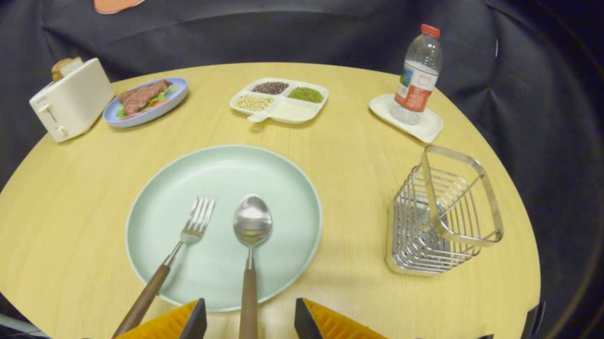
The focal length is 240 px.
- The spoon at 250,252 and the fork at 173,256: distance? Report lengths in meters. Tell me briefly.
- I'd say 0.071 m.
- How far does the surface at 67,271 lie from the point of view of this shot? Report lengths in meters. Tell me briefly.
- 0.141 m from the camera.
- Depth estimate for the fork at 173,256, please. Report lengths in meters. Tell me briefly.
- About 0.171 m from the camera.
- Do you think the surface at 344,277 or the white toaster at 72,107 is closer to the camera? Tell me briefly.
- Closer: the surface at 344,277
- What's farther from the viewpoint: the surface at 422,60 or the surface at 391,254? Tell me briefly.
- the surface at 422,60
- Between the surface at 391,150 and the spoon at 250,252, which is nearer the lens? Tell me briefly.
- The closer one is the spoon at 250,252.
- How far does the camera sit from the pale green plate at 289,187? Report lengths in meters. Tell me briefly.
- Close to 0.251 m.
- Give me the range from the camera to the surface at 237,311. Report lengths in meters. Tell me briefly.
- Approximately 0.157 m.
